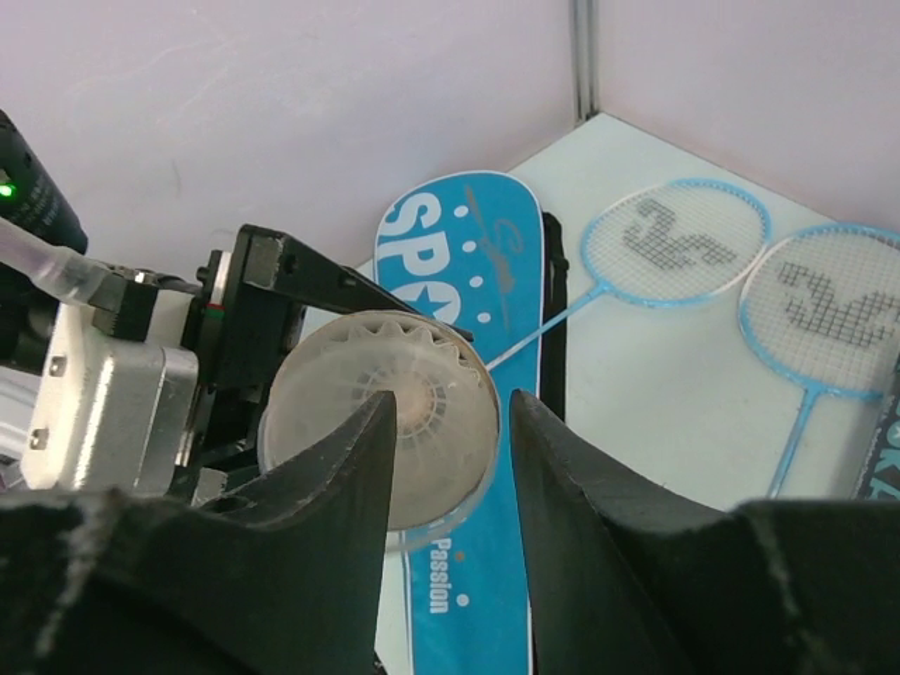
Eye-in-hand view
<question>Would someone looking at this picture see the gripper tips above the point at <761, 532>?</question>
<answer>Yes.</answer>
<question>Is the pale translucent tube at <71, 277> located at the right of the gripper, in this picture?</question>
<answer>no</answer>
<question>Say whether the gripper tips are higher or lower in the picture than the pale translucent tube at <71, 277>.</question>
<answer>In the picture, the gripper tips appear lower than the pale translucent tube at <71, 277>.</answer>
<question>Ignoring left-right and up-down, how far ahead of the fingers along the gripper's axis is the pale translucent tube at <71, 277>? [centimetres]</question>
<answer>2.6 centimetres in the pointing direction.</answer>
